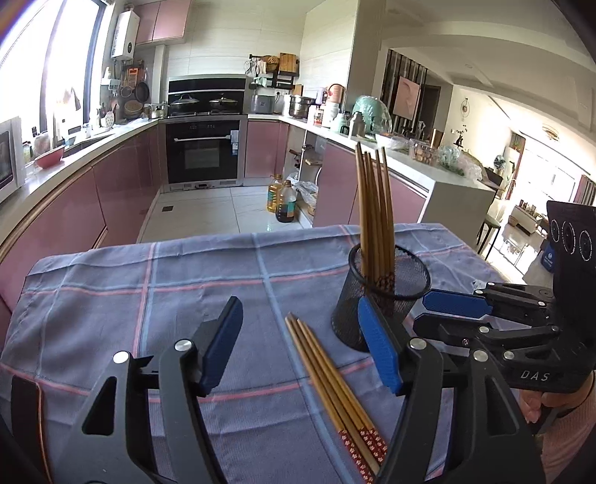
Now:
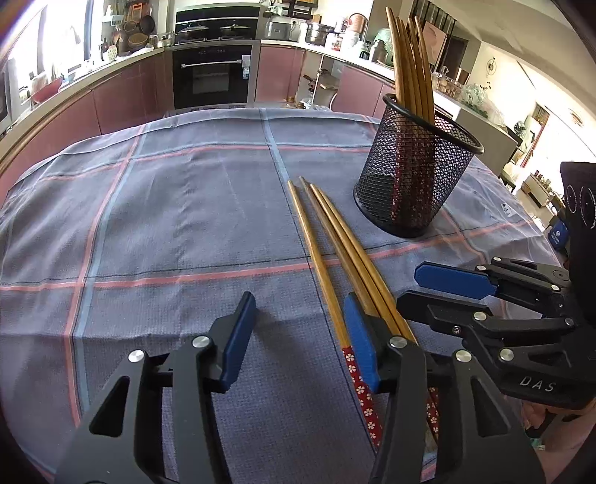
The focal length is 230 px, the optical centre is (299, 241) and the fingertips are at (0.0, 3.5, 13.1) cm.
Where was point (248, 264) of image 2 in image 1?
[258, 387]
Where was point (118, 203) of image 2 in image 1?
[151, 338]
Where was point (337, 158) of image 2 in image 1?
[319, 286]
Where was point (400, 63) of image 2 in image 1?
[365, 211]
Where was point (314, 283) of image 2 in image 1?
[303, 396]
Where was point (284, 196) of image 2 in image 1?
[278, 331]
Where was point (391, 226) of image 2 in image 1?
[359, 345]
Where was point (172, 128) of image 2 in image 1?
[179, 256]
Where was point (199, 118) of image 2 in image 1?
[201, 247]
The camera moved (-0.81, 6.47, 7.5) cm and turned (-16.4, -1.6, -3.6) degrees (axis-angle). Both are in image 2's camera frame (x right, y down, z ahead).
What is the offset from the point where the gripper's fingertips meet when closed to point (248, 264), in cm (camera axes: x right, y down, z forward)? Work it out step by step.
Match in image 1: (258, 387)
Lens distortion: too large to triangulate
Estimated depth ≈ 14.2 cm
Right of the camera = (x - centre x) × depth / focal length = (248 - 299) × 14.2 / 230 = -3.1 cm
Down from the camera = (y - centre y) × depth / focal length = (264 - 241) × 14.2 / 230 = 1.4 cm
Offset = (right, down, depth) - fingertips = (-3.1, 1.4, 14.2) - (0.0, 3.5, 13.1) = (-3.1, -2.1, 1.1) cm
If I closed now, would that point be between the fingertips? no
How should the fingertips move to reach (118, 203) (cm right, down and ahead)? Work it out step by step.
Match in image 1: (151, 338)
Lens distortion: too large to triangulate
Estimated depth ≈ 15.1 cm
Right of the camera ≈ -15.7 cm
Down from the camera ≈ -3.2 cm
Offset = (right, down, depth) - fingertips = (-15.7, -3.2, 15.1) - (0.0, 3.5, 13.1) = (-15.7, -6.7, 2.0) cm
If I closed now, would that point be between the fingertips? no
